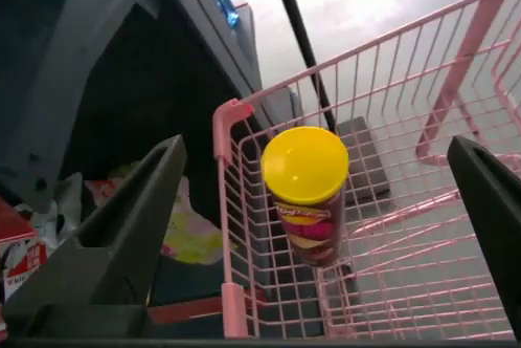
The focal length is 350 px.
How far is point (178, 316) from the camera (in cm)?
59.9
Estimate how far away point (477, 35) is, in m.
0.485
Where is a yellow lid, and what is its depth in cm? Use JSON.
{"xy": [304, 155], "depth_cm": 29.4}
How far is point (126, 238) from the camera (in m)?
0.082
